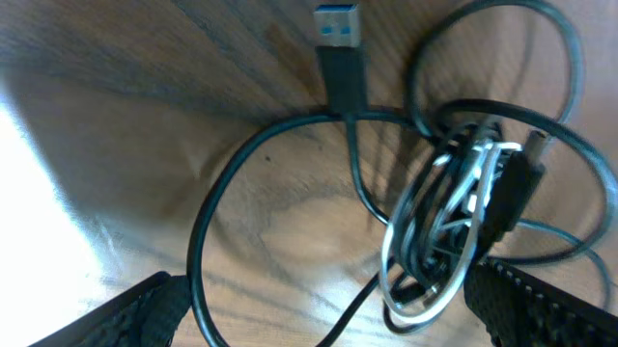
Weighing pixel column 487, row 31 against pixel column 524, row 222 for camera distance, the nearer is pixel column 487, row 31.
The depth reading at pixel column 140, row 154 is 0.10m.
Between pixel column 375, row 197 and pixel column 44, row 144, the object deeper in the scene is pixel column 375, row 197.
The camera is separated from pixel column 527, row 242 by 0.30m.
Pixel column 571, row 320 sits 0.06m from the camera.
